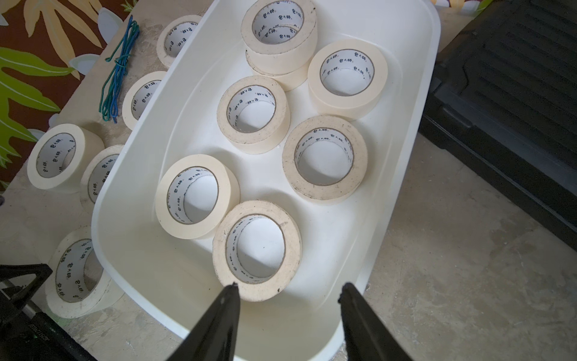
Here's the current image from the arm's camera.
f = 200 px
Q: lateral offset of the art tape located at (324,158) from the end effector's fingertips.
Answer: Right 2.2 inches.
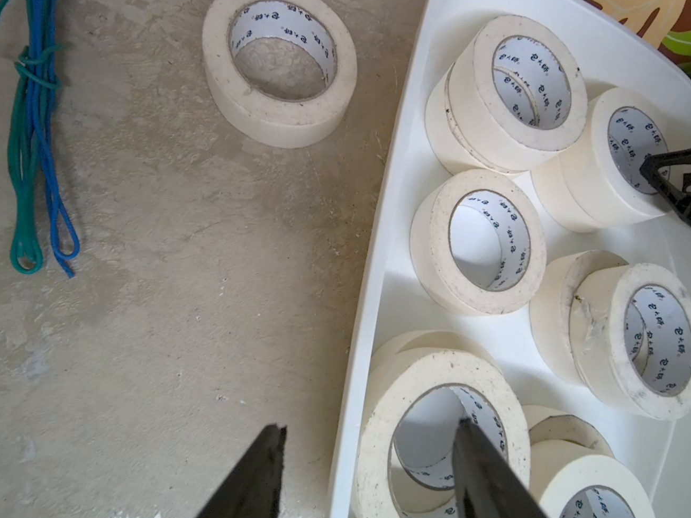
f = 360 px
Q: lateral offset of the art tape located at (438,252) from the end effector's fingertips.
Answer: Right 1.9 inches.
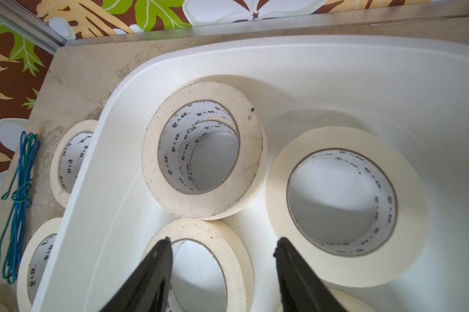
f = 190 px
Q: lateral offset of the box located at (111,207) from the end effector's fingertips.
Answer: Left 4.7 inches.
